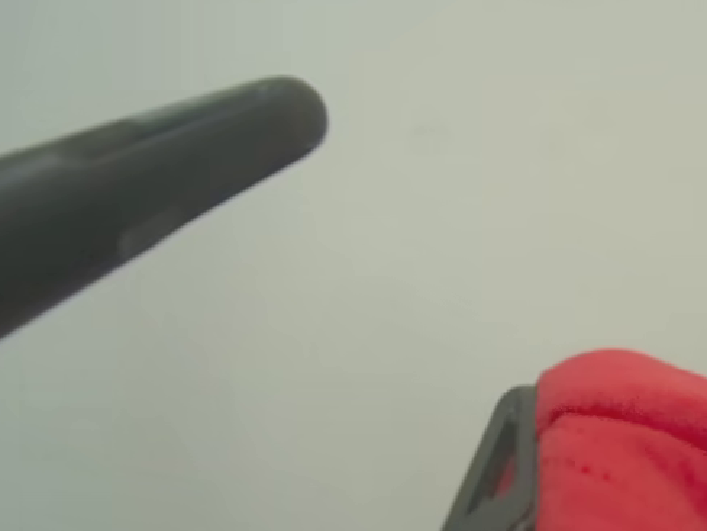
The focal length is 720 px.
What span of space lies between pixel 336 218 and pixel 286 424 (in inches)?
7.27

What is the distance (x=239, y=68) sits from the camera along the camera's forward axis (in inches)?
23.61

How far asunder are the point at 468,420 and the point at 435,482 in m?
0.07

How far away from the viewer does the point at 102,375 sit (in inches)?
26.61

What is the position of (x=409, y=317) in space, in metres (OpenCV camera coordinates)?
(0.045, 0.041, 0.606)

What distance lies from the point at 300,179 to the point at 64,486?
35.4cm

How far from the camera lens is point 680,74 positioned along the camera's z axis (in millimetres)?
521

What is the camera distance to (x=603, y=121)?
0.54 metres

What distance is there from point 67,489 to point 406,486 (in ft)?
0.98

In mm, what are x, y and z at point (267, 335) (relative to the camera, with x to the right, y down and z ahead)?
(-68, 59, 637)

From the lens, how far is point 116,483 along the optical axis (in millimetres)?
694

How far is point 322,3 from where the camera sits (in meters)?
0.58

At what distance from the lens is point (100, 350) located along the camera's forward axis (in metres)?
0.67

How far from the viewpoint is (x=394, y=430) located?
0.63 metres

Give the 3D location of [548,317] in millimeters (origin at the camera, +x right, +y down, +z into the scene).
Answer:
(157, 39, 578)

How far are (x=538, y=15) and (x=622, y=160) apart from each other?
0.394ft

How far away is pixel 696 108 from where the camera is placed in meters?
0.52

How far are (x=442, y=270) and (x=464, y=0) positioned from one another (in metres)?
0.20
